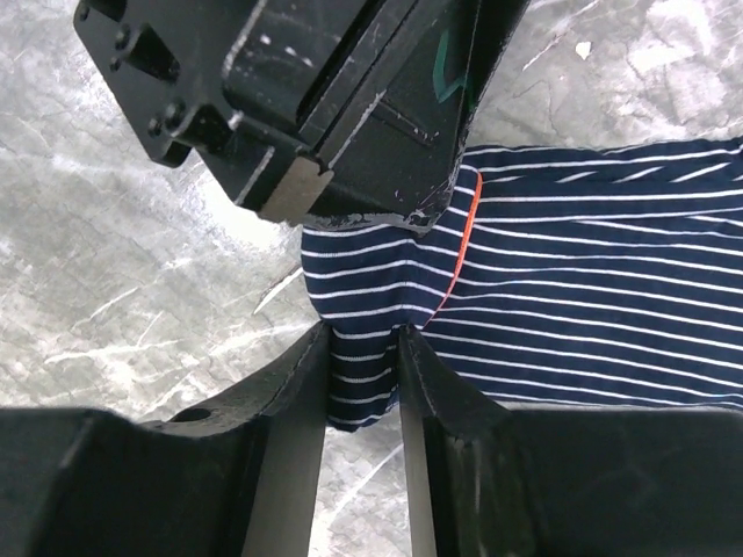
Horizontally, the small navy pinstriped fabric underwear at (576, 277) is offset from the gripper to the right.
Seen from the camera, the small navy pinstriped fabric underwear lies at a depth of 159 mm.
